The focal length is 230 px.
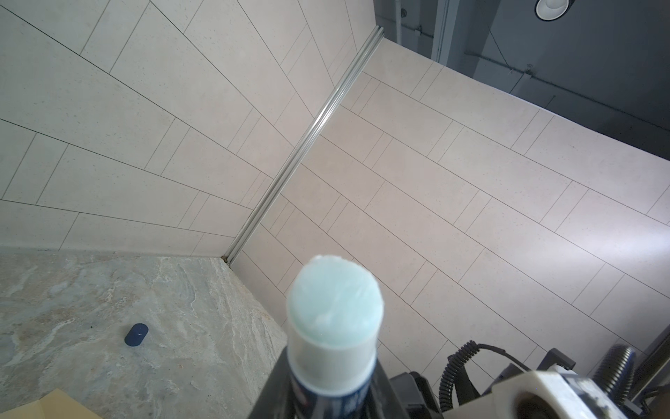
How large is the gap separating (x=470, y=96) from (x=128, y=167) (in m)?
0.929

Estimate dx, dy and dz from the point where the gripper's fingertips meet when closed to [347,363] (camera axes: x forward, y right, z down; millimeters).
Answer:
(-37, 7, -19)

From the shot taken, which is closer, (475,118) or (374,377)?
(374,377)

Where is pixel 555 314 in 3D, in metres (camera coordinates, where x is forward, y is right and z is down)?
(0.579, 0.576, 0.212)

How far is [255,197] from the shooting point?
84.6 cm

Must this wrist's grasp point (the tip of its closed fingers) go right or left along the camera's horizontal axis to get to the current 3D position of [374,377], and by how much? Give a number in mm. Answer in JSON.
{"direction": "right", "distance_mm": 17}

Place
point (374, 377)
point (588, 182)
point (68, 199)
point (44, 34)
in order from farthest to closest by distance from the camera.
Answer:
point (588, 182) > point (68, 199) > point (44, 34) > point (374, 377)

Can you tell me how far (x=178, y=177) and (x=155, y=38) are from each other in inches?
10.79

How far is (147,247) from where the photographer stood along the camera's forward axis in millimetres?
629

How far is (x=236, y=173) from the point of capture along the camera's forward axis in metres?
0.720

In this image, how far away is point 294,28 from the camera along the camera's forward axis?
1.966ft

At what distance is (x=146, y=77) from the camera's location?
43.7 centimetres

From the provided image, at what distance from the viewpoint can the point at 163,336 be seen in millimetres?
454

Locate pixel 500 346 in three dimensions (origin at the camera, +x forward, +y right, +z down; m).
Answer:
(0.605, 0.460, 0.298)

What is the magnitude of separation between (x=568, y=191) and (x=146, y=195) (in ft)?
3.479

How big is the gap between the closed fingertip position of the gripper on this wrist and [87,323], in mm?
493

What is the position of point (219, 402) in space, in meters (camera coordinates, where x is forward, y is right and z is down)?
(0.418, -0.186, 0.300)

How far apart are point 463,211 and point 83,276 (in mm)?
906

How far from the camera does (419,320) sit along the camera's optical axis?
0.673 metres

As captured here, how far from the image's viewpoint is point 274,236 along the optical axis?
86.5 cm

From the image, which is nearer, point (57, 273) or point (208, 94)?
point (57, 273)

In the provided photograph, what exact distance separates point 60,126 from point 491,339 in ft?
3.308

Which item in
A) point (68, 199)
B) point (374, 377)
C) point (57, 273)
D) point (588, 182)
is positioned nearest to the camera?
point (374, 377)

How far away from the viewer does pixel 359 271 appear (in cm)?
6.1

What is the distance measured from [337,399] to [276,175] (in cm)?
84.7

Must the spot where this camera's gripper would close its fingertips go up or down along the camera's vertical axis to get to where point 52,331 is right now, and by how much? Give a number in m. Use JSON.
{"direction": "down", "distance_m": 0.098}

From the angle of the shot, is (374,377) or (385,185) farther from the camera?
(385,185)
